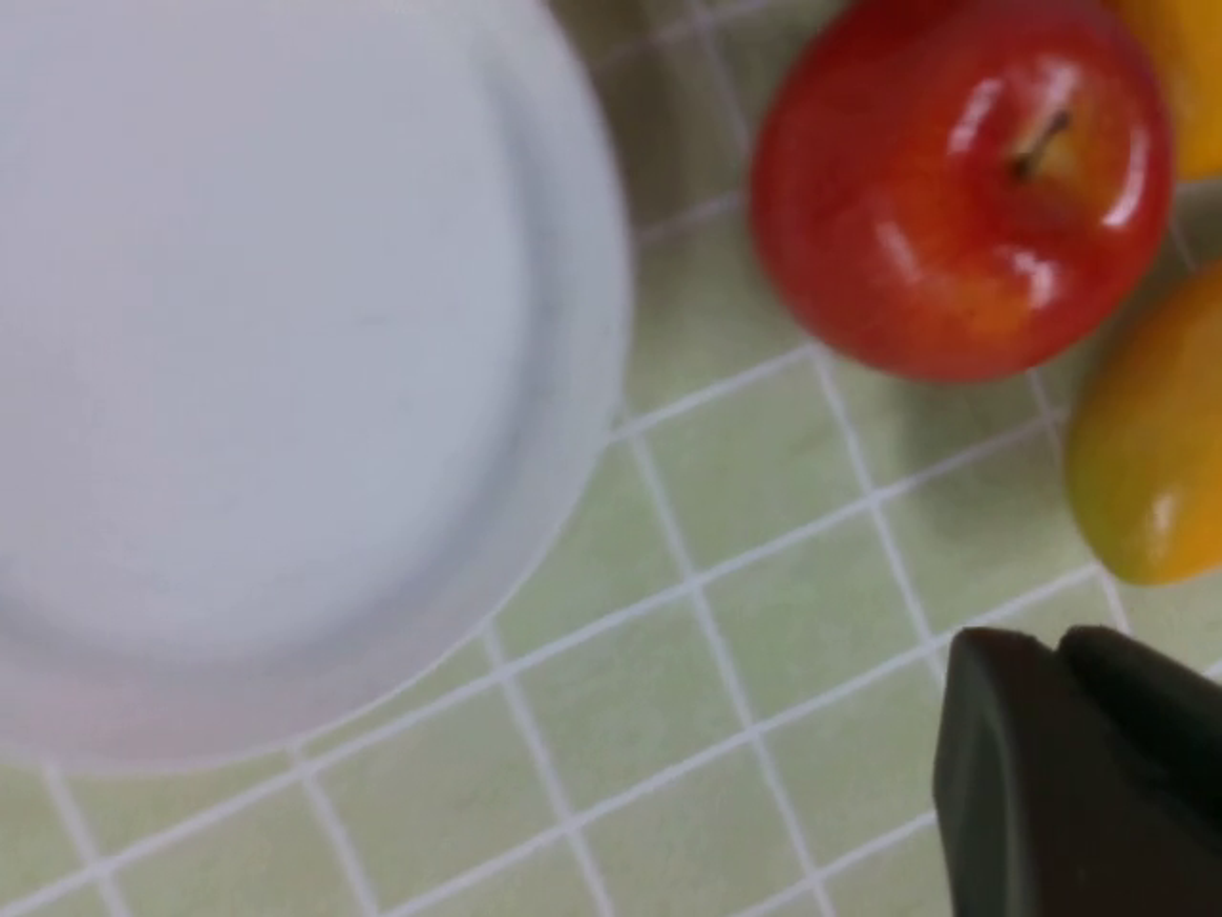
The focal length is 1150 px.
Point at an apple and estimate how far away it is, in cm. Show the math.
Location: (959, 182)
Edges: (753, 191), (1173, 191)
Apparent size = 1173 - 753 = 420 px
Real size ≈ 7.6 cm
Depth = focal length · real size / apparent size = 1150 · 7.6 / 420 = 20.8 cm
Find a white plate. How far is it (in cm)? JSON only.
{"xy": [251, 344], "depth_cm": 24.6}
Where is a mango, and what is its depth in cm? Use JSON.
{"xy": [1146, 449], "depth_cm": 24.1}
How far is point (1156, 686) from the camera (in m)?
0.097
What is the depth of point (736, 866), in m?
0.273
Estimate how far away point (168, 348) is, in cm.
24.4
